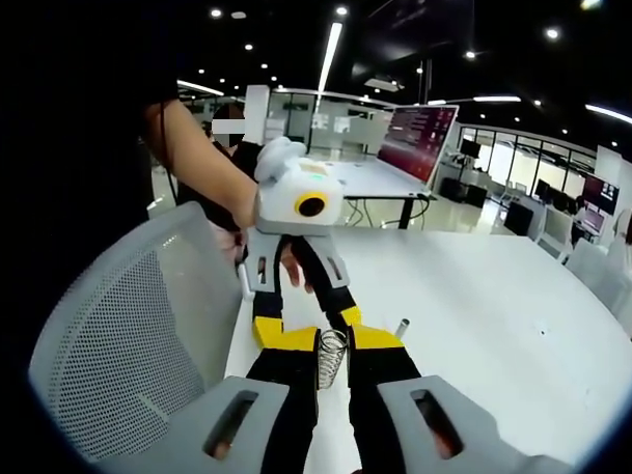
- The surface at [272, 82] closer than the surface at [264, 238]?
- No
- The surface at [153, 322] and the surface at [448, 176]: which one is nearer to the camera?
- The surface at [153, 322] is closer.
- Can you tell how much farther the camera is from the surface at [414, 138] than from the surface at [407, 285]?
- About 135 mm further away.
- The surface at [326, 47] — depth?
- It's roughly 3008 mm from the lens.
